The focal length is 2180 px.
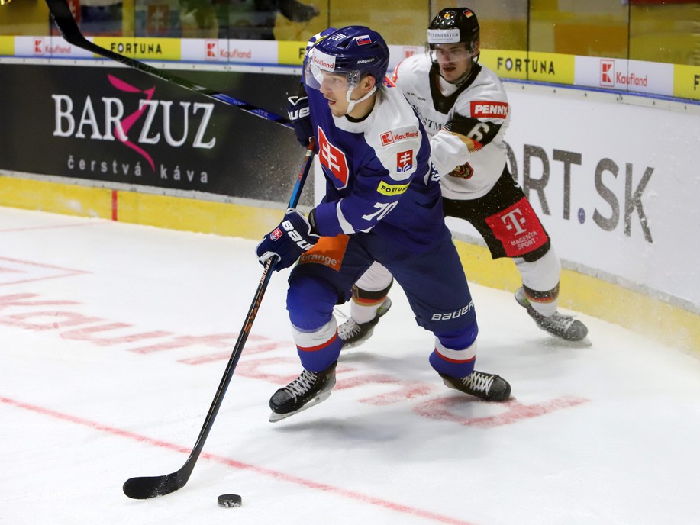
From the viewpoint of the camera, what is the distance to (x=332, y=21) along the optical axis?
1150 centimetres

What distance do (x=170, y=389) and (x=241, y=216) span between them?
17.8ft

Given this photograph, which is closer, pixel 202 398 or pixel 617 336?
pixel 202 398

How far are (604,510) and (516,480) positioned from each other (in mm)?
410

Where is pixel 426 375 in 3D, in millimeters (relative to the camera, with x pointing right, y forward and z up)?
(253, 7210, -376)

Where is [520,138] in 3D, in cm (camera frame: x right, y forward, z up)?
(75, 956, 55)

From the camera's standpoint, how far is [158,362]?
7.28 m

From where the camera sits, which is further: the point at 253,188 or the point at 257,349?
the point at 253,188

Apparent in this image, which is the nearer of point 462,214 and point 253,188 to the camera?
point 462,214

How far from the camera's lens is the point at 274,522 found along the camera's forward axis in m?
4.69

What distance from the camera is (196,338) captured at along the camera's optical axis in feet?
26.1

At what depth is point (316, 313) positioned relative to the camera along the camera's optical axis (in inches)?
230

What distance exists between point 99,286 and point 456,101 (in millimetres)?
2877

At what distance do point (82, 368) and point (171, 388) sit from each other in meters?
0.51

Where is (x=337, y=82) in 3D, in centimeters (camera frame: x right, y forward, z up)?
(-3, 535, 44)

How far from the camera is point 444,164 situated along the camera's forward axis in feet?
22.2

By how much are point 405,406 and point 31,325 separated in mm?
2184

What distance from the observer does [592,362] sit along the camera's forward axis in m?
7.60

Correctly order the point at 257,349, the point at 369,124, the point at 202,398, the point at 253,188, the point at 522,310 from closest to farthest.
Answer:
the point at 369,124
the point at 202,398
the point at 257,349
the point at 522,310
the point at 253,188

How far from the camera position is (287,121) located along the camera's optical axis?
679 cm

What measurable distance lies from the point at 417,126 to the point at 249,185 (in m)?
6.50

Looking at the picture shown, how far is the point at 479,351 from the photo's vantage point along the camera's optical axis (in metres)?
7.91

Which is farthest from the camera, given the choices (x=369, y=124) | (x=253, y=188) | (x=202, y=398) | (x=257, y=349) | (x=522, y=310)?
(x=253, y=188)
